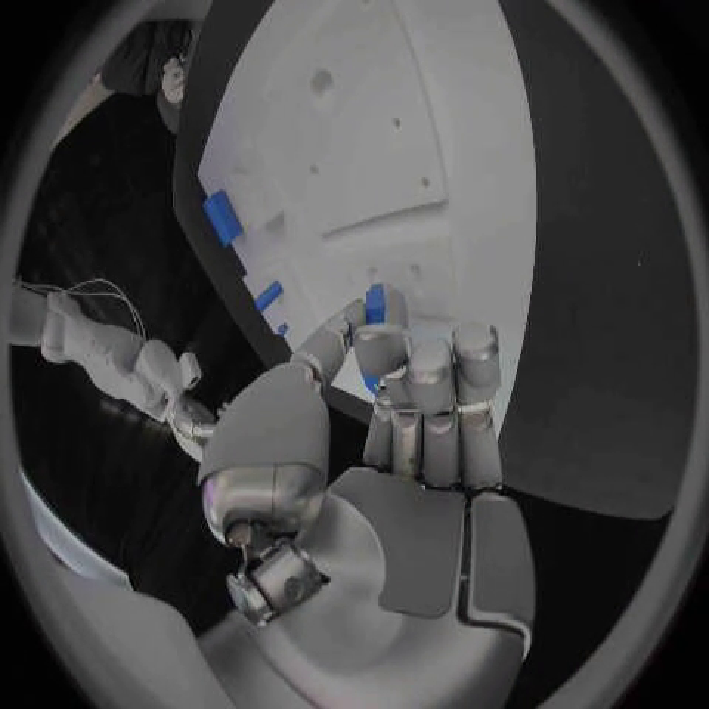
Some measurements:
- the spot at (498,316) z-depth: 12 cm
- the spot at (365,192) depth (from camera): 12 cm
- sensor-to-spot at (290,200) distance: 17 cm
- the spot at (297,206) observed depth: 17 cm
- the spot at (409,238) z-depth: 13 cm
